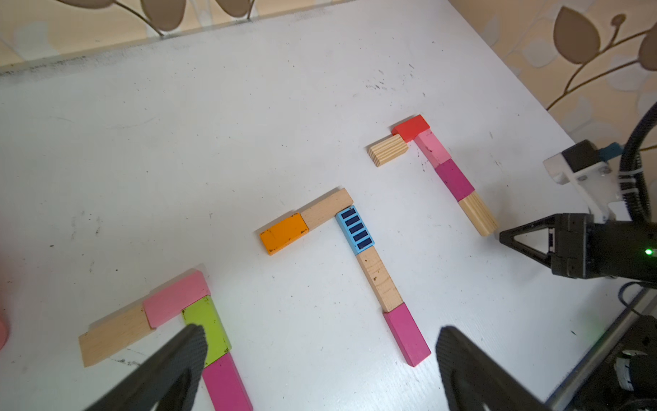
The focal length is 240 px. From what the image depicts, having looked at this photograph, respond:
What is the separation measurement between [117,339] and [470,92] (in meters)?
0.644

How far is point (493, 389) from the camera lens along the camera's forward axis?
0.219 feet

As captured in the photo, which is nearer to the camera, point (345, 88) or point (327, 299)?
point (327, 299)

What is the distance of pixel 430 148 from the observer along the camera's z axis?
0.397 metres

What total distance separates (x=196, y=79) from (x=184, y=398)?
422 mm

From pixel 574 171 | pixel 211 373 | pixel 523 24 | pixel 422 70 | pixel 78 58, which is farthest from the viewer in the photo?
pixel 523 24

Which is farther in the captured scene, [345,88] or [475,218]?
[345,88]

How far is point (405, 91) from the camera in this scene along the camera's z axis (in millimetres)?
449

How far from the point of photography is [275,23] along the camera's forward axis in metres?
0.453

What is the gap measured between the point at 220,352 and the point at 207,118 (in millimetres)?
297

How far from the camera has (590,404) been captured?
30.5cm

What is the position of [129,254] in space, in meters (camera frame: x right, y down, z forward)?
(-0.235, 0.053, 0.278)

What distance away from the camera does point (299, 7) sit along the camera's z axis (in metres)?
0.493

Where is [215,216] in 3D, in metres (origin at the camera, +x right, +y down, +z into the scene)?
(-0.148, 0.013, 0.310)

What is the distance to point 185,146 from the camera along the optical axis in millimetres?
335

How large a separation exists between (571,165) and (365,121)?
26.7 centimetres

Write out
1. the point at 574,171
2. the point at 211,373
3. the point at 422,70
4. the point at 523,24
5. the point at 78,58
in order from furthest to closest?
the point at 523,24 → the point at 422,70 → the point at 78,58 → the point at 574,171 → the point at 211,373

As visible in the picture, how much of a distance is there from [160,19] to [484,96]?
610mm

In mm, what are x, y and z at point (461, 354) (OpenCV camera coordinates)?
(44, 46, 81)

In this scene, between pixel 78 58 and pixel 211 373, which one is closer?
pixel 211 373

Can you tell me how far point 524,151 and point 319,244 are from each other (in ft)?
1.368

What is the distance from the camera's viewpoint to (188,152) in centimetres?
33.3

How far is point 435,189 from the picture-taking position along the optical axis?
385 mm
